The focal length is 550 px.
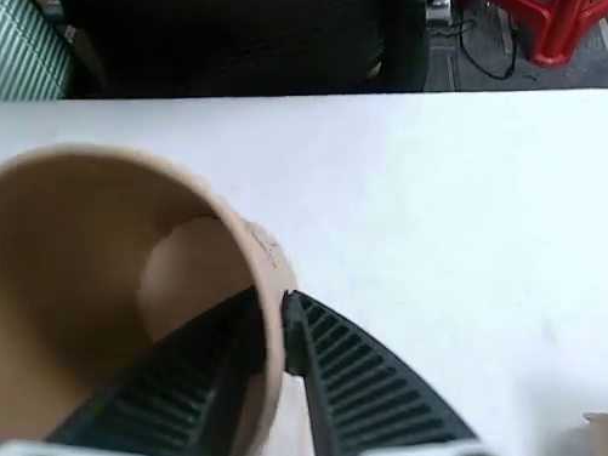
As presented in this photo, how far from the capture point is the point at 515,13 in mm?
1292

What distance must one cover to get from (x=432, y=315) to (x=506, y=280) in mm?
56

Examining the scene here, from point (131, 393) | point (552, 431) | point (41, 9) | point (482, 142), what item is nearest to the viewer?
point (131, 393)

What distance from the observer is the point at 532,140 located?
0.411m

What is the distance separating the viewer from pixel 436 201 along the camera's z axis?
1.296 ft

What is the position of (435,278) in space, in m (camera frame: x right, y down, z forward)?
(0.088, 0.034, 0.370)

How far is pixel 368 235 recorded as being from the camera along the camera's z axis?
38.7 cm

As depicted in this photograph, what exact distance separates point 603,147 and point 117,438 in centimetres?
41.3

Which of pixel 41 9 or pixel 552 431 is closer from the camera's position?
pixel 552 431

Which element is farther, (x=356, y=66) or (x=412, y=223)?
(x=356, y=66)

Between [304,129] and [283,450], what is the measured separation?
235 mm

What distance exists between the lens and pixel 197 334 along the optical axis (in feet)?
0.374

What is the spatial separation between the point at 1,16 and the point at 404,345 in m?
1.091

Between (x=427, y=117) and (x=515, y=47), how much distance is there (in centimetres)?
106.5

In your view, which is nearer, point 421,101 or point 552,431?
point 552,431

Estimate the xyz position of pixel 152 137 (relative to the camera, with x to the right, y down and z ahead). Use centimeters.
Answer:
(-12.3, -7.3, 44.0)

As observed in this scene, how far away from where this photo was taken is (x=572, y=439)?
320mm

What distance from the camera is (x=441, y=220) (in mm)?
388

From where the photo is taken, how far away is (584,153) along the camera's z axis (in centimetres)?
40.2

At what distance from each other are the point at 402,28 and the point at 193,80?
25.6 cm

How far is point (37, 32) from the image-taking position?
1160 millimetres

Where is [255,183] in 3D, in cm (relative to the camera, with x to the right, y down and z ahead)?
(-3.7, -3.4, 41.4)

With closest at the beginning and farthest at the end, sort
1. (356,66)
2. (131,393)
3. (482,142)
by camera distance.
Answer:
(131,393) < (482,142) < (356,66)
